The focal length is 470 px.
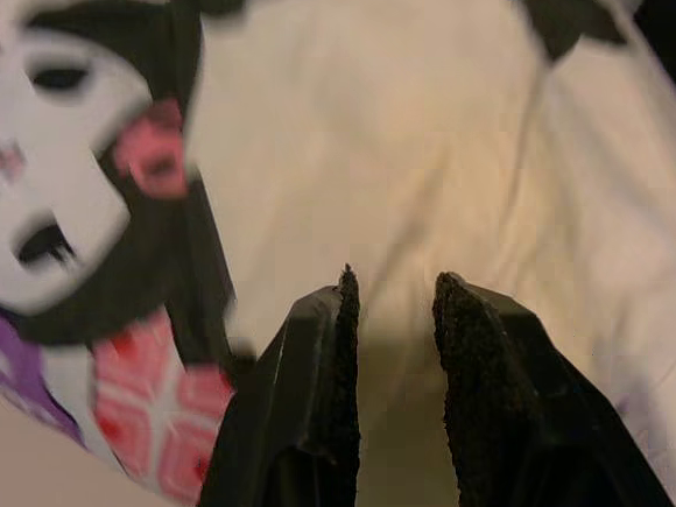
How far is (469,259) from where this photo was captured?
0.124 meters

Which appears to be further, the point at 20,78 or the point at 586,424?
the point at 20,78

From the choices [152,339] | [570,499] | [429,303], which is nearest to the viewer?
[570,499]

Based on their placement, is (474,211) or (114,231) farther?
(114,231)

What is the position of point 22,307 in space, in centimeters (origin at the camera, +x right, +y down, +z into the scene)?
(-10.4, 1.8, 15.6)

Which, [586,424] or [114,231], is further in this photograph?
[114,231]

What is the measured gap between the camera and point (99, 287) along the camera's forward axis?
0.486 feet

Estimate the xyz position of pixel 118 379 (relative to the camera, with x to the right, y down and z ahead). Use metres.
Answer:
(-0.068, 0.039, 0.145)

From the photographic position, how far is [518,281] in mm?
130

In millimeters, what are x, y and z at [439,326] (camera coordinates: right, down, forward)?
(22, 16, 100)

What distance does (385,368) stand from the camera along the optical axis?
0.328 ft

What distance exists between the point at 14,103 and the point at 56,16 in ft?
0.146

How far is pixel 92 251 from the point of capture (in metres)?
0.151

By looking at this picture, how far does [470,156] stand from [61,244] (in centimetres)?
13.1

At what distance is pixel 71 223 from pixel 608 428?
159 mm

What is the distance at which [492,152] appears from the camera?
122 millimetres

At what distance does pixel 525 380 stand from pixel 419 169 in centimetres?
7.1

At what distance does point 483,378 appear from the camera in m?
0.076

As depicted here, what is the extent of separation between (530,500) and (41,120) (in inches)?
7.41

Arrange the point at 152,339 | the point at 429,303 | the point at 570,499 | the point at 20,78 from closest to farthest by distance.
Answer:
the point at 570,499 → the point at 429,303 → the point at 152,339 → the point at 20,78

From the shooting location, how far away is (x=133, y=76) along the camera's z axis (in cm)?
17.3

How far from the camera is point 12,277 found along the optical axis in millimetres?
157

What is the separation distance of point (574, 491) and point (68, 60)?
0.207m
